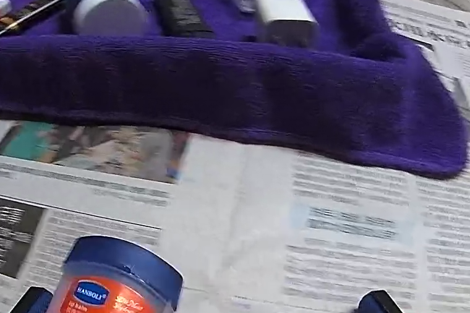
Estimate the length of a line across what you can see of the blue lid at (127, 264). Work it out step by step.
Physical span ≈ 3.4 cm
Opposite edges: (75, 241), (181, 288)
Apparent span = √((181 − 75)² + (288 − 241)²) = 116 px
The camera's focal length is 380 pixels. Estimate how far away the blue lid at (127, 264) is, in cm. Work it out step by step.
Distance from the camera = focal length × physical span / apparent span = 380 × 3.4 / 116 = 11.1 cm
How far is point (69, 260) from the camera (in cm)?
10.6
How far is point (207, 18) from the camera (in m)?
0.212
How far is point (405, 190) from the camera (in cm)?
14.4
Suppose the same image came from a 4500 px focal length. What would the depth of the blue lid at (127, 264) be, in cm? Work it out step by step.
Distance from the camera = focal length × physical span / apparent span = 4500 × 3.4 / 116 = 131.9 cm
